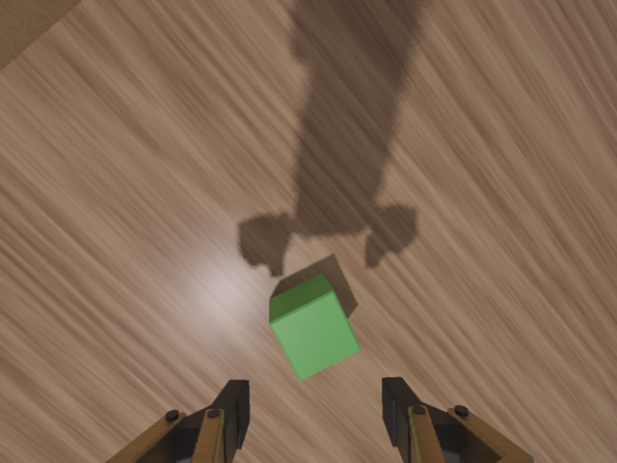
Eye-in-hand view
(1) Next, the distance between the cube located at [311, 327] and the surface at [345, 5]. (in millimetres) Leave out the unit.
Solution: 236
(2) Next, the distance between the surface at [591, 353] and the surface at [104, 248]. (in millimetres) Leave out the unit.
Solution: 442
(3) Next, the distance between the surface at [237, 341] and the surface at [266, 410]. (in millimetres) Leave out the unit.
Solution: 67
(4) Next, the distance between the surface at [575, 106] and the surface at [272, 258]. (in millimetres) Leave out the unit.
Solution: 287
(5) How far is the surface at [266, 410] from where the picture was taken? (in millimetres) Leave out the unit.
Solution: 259
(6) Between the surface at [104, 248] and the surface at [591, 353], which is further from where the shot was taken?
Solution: surface at [591, 353]
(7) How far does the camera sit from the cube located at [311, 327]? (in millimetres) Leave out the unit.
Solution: 204
